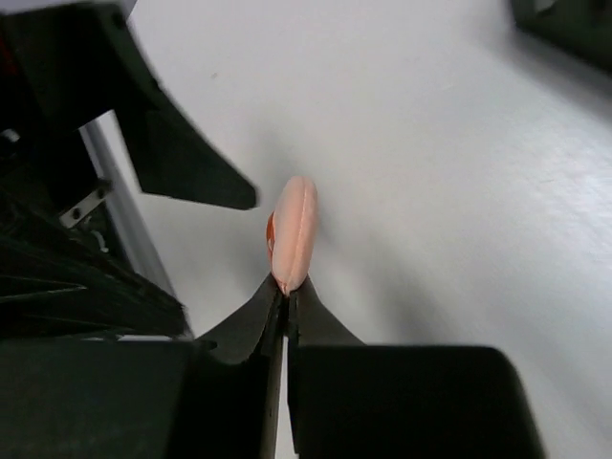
Between point (519, 21) and point (183, 38), the object deeper in the scene is point (183, 38).
Of point (341, 291) and point (26, 350), nearest the camera position is point (26, 350).
In camera coordinates, point (106, 334) has a depth of 15 centimetres.
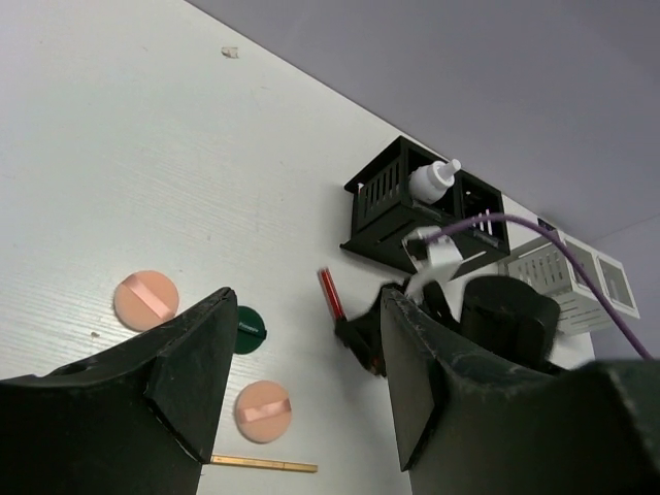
Between point (142, 97) and point (220, 428), the object deeper in the scene is point (142, 97).
Of point (273, 350) and point (460, 48), nearest the camera position is point (273, 350).
In camera coordinates, point (637, 232) has a depth of 87 centimetres.
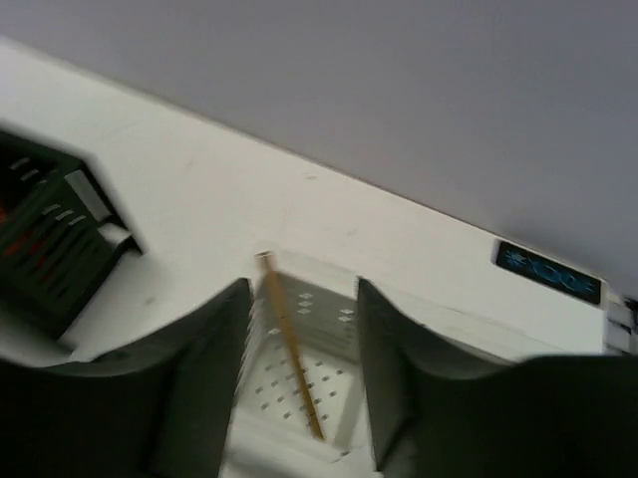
Between point (105, 334) and point (236, 329), the object deeper in the scene is point (105, 334).
Of point (277, 122) and point (62, 358), nearest the camera position is point (62, 358).
In camera coordinates, point (257, 399) has a depth of 29 centimetres.
